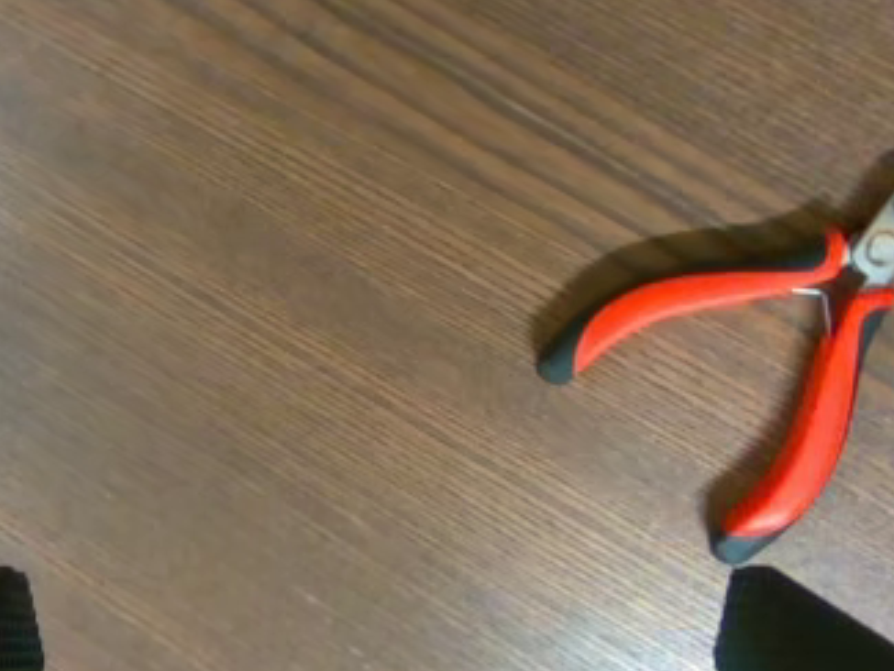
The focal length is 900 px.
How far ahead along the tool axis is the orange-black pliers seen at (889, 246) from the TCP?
Around 136 mm to go.

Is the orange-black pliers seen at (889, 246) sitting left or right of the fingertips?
Confirmed: right.

